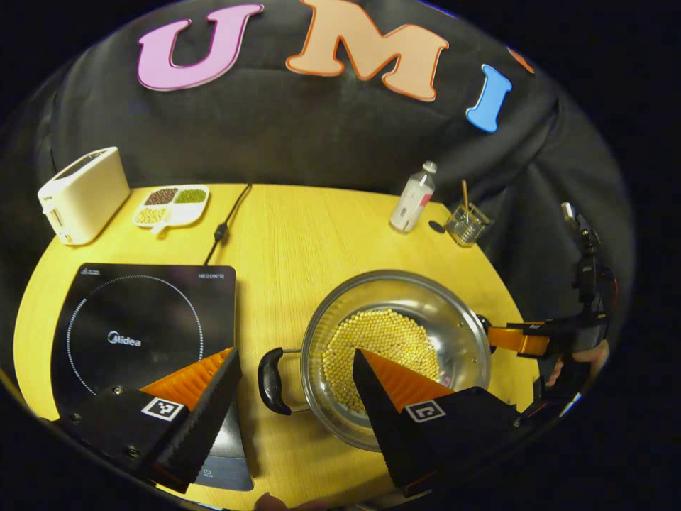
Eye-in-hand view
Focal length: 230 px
Q1. How far is the spot at pixel (208, 253) located from the spot at pixel (434, 226) in mm? Return JSON.
A1. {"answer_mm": 548}

Q2. Depth reading at the spot at pixel (189, 123) in mm? Return JSON.
A2. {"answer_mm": 318}

Q3. Depth estimate for the spot at pixel (434, 226), please. Answer in mm. Return JSON.
A3. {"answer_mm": 584}

